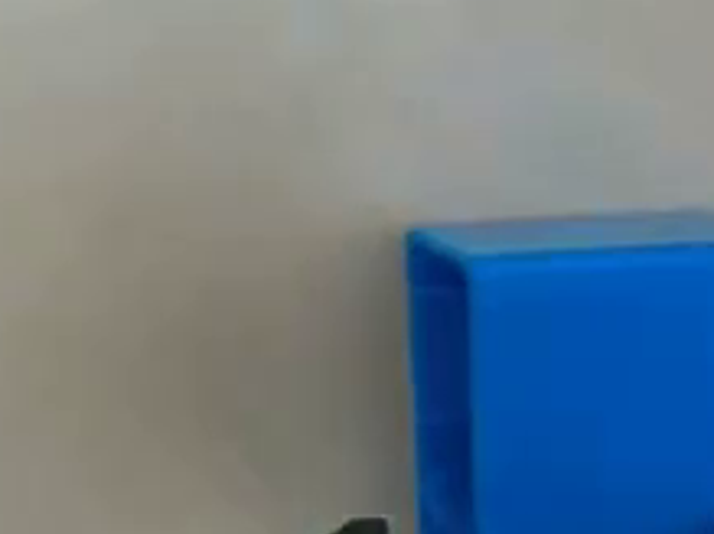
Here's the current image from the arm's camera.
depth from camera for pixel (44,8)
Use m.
Approximately 0.116 m.

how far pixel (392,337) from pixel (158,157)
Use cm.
Roughly 3.4 cm in a straight line.

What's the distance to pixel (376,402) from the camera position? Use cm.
12.7 cm.

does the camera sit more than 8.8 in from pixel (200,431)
no

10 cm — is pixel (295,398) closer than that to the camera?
no

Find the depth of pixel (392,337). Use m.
Around 0.127 m.

